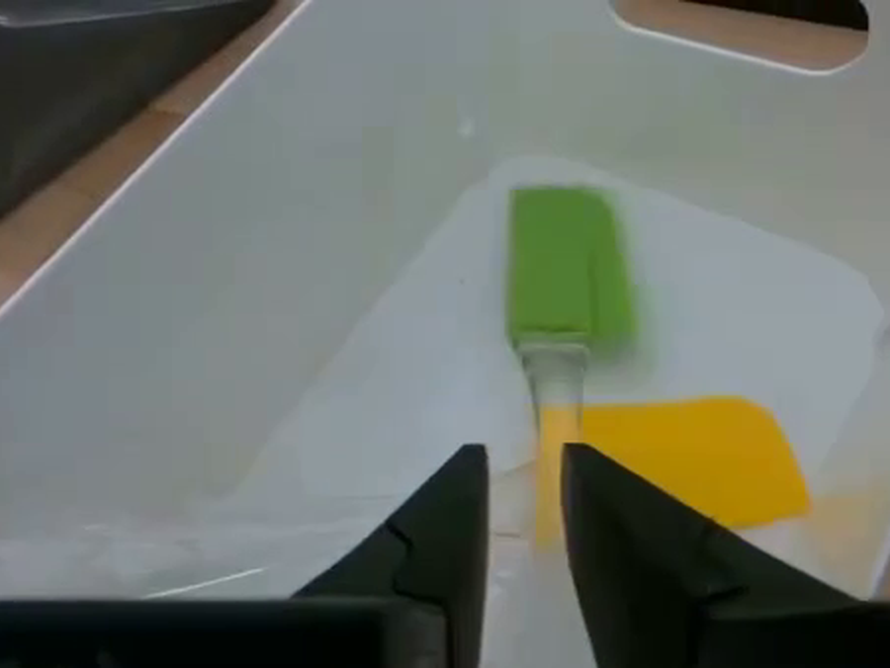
Query: For a student exercise: find the displacement, in the gripper frame, from the fingertips to the green-headed spatula at (566, 267). (Unit: inches)
Result: 0.7 to the right / 0.7 up / 2.8 forward
